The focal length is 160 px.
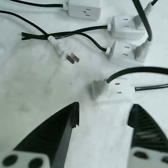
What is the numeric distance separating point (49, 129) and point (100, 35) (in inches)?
7.05

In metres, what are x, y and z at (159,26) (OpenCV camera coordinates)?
(0.117, -0.090, 0.248)

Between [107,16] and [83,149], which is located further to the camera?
[107,16]

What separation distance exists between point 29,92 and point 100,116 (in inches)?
3.89

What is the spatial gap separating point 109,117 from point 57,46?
0.402 ft

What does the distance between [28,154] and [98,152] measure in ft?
0.455

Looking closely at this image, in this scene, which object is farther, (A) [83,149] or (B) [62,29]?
(B) [62,29]

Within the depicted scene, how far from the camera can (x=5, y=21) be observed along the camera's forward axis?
0.248m

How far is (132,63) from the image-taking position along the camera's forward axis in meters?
0.215

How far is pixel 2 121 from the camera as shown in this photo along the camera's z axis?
0.204 metres

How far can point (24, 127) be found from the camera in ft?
0.662

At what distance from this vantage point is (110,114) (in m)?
0.209

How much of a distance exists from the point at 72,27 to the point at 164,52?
5.61 inches

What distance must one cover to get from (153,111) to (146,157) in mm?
151

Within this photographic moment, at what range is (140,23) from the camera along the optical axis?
21.7 centimetres

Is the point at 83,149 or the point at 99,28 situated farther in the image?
the point at 99,28

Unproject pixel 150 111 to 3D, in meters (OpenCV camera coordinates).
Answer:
(0.088, 0.037, 0.212)

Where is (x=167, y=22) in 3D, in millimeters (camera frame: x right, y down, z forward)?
(132, -97, 251)

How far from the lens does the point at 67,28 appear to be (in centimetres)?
24.1

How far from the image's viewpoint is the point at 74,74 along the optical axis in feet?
0.724

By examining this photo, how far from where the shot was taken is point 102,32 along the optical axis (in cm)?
24.1
